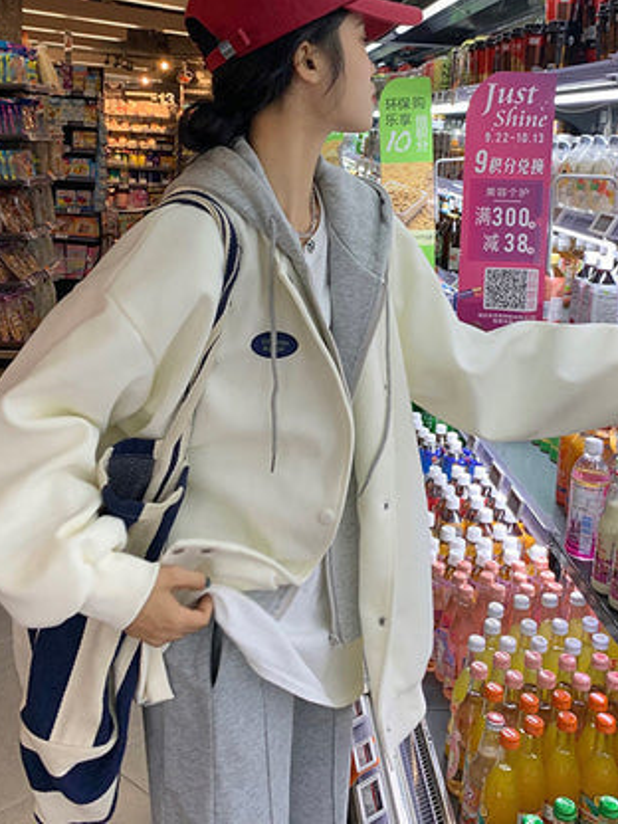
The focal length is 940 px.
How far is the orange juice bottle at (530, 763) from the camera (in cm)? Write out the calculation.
Opposite edges: (530, 714), (533, 813)
Physical size ≈ 20.7 cm
Size in the image = √((533 - 530)² + (813 - 714)²) = 99 px
Depth = focal length × physical size / size in the image = 940 × 20.7 / 99 = 196.5 cm
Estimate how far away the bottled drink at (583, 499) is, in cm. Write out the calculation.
Opposite edges: (597, 436), (573, 558)
Physical size ≈ 27.2 cm
Size in the image = √((597 - 573)² + (558 - 436)²) = 124 px
Depth = focal length × physical size / size in the image = 940 × 27.2 / 124 = 206.2 cm
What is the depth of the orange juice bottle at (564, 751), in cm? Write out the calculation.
Opposite edges: (562, 710), (565, 797)
Physical size ≈ 17.9 cm
Size in the image = √((565 - 562)² + (797 - 710)²) = 87 px
Depth = focal length × physical size / size in the image = 940 × 17.9 / 87 = 193.4 cm
